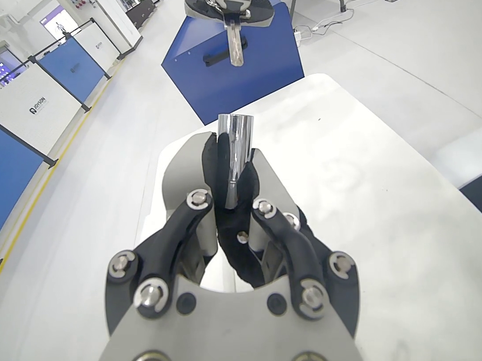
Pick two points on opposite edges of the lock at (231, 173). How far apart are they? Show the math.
Real size ≈ 5.1 cm
Edge pixels: (229, 209), (236, 113)
Size in pixels = √((236 - 229)² + (209 - 113)²) = 96 px
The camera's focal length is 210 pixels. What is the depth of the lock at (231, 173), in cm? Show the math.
Depth = focal length × real size / size in pixels = 210 × 5.1 / 96 = 11.2 cm
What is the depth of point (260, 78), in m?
0.687
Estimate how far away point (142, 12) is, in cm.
611.2
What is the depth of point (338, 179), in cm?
39.7
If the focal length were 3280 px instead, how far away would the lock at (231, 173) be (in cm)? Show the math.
Depth = focal length × real size / size in pixels = 3280 × 5.1 / 96 = 174.2 cm
